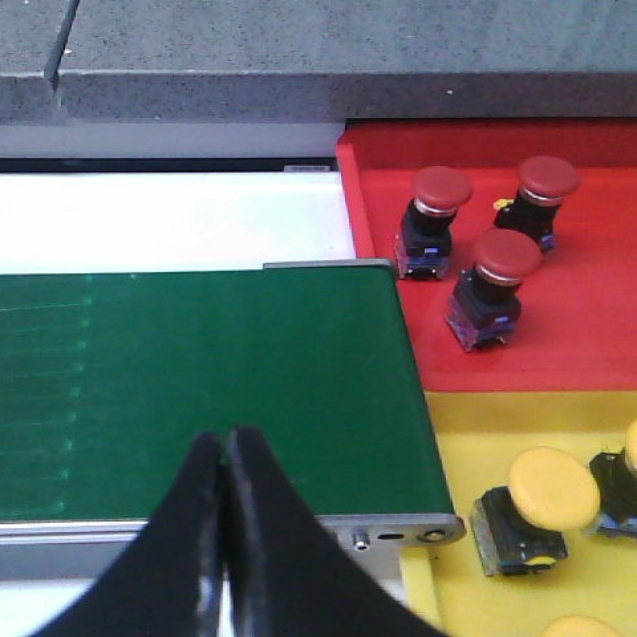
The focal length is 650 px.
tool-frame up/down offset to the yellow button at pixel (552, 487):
10.4 centimeters down
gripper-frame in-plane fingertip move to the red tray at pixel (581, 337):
22.8 centimeters to the right, 10.0 centimeters down
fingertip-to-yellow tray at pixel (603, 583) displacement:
18.7 centimeters to the right, 17.7 centimeters down, 16.4 centimeters forward
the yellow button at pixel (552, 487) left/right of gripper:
Right
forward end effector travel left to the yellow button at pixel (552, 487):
14.3 centimeters
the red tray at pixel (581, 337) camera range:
42.9 centimeters
